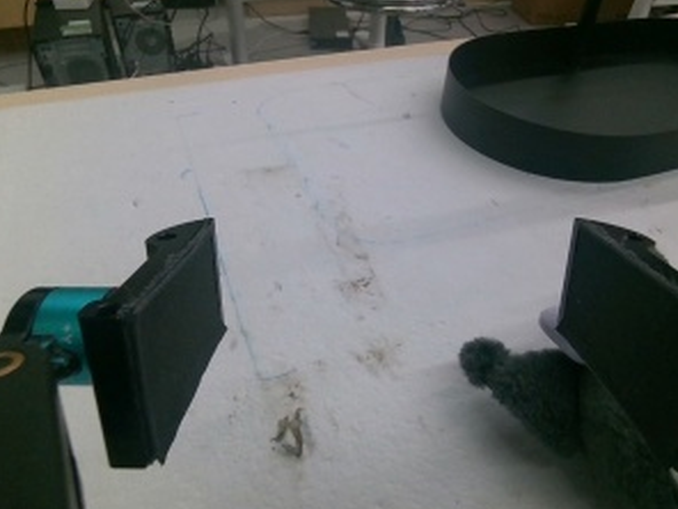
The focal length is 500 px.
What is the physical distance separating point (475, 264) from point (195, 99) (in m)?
0.230

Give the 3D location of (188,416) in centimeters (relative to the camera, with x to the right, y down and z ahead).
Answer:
(-5.2, 5.6, 17.3)

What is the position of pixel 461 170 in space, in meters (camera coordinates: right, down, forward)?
(0.071, -0.048, 0.285)

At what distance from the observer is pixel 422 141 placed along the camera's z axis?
1.014 ft

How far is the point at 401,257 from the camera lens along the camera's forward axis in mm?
231

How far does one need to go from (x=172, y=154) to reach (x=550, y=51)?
30.0 centimetres

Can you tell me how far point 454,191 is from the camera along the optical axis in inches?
10.68

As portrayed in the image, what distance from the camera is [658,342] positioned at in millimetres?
78

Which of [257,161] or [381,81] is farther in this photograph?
[381,81]

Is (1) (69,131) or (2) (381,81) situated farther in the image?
(2) (381,81)

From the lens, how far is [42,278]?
220 millimetres

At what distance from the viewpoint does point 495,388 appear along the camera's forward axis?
0.532 feet

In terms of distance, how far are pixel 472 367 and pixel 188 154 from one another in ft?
0.685

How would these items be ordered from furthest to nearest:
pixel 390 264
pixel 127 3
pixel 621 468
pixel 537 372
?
pixel 127 3
pixel 390 264
pixel 537 372
pixel 621 468

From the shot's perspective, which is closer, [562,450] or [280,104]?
[562,450]

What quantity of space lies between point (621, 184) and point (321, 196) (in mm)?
171

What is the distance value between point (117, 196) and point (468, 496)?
0.219 meters

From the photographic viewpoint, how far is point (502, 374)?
0.160 metres

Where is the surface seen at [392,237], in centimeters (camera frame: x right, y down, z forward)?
(2.6, -0.8, 24.2)

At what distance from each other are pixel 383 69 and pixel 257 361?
0.920ft

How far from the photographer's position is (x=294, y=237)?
0.241m

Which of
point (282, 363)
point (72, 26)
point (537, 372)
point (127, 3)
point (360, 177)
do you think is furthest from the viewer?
point (127, 3)

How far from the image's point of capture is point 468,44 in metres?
0.349
